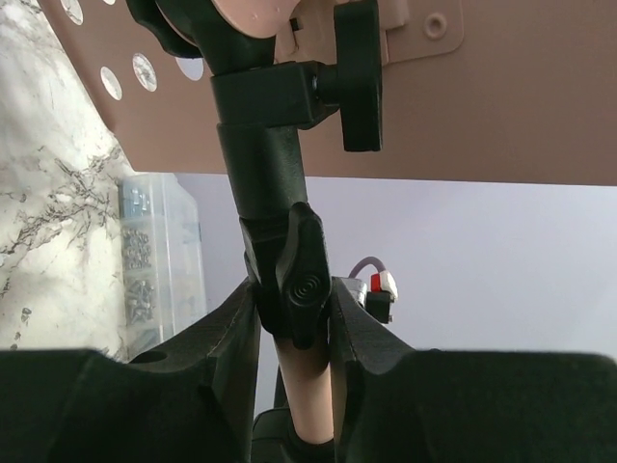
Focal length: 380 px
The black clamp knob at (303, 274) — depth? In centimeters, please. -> Maybe 10.7 centimeters.
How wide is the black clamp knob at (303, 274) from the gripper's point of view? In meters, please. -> I'd put it at 0.015 meters.
